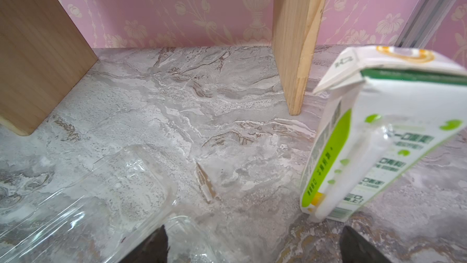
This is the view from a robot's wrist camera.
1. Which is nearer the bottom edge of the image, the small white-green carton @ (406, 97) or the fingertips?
the fingertips
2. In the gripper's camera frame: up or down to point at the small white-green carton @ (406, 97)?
up
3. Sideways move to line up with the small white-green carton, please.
right: 55 millimetres
